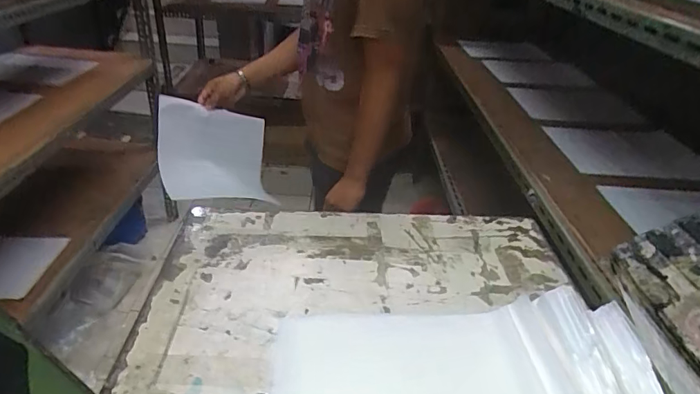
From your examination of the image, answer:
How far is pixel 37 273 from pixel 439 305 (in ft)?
4.159

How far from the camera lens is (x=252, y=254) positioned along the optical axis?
2.708ft

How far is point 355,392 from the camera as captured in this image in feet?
1.959

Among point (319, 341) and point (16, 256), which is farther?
point (16, 256)

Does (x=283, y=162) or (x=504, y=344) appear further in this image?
(x=283, y=162)

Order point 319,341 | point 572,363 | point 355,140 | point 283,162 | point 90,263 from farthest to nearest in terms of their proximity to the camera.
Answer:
point 283,162 → point 90,263 → point 355,140 → point 319,341 → point 572,363

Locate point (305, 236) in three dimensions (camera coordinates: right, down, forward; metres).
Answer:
(-0.085, 0.075, 0.878)

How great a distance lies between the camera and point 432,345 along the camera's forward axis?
65.2 cm

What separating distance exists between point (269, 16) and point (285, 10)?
0.096 metres

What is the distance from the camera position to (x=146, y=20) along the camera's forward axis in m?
1.679

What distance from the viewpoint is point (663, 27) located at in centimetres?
63.2

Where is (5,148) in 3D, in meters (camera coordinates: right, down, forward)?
(-0.828, -0.115, 1.111)

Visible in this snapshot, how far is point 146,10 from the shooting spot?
1.668 meters

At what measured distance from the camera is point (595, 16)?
31.43 inches

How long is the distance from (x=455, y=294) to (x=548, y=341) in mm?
188

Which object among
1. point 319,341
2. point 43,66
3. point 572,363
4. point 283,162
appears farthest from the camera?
point 283,162

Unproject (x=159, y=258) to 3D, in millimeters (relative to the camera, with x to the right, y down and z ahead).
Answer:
(-830, 270, 2017)

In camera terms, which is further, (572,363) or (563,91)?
(563,91)

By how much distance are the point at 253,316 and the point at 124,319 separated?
3.831 feet

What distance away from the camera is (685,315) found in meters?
0.136

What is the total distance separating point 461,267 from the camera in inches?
32.52

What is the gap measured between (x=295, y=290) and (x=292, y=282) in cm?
2.1

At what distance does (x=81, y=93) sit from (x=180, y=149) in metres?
0.449
